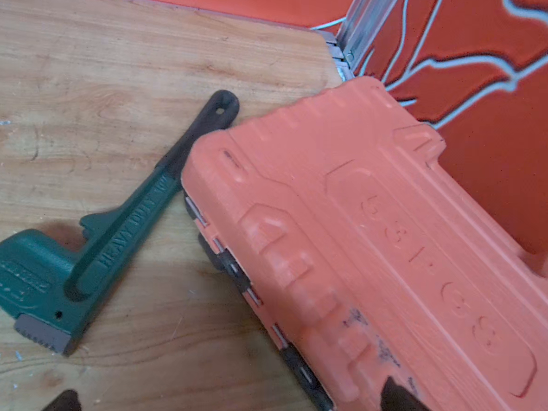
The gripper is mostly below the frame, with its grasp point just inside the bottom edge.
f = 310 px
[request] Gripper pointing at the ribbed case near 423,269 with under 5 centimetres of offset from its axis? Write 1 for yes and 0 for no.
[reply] 0
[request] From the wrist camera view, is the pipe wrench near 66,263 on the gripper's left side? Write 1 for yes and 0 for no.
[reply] 1
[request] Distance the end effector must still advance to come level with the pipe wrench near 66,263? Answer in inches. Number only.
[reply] 3.0
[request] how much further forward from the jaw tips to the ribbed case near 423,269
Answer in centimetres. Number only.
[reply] 8.7
